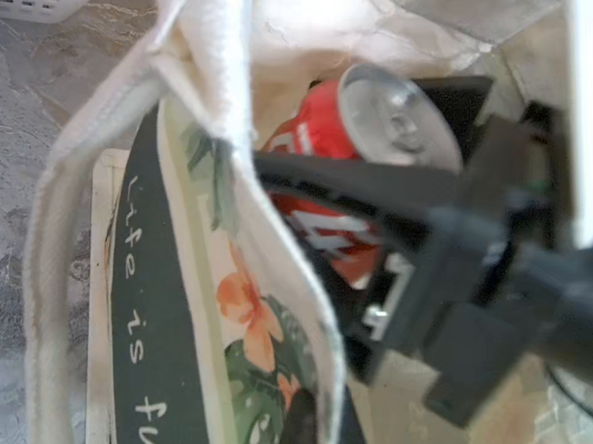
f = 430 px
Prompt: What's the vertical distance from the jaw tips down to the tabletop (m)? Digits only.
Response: 0.206

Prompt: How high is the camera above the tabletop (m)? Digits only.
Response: 0.290

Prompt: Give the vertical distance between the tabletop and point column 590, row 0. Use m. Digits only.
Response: 0.271

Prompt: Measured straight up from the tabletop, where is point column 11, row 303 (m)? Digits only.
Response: 0.000

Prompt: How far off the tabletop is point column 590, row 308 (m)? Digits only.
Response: 0.240

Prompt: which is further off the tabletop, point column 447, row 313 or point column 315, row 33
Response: point column 447, row 313

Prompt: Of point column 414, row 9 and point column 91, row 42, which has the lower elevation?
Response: point column 91, row 42

